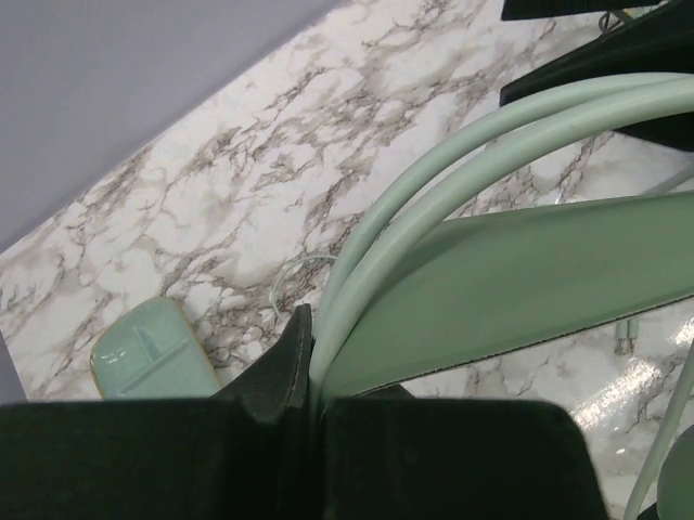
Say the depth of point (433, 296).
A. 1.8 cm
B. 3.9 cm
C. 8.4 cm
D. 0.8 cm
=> C. 8.4 cm
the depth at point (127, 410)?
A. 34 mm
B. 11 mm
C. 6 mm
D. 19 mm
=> A. 34 mm
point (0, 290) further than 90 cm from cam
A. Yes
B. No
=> B. No
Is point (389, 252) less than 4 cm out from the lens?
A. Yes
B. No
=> B. No
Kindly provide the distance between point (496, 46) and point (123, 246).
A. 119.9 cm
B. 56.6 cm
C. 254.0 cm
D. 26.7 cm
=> B. 56.6 cm
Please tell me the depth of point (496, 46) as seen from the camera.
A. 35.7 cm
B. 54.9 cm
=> B. 54.9 cm
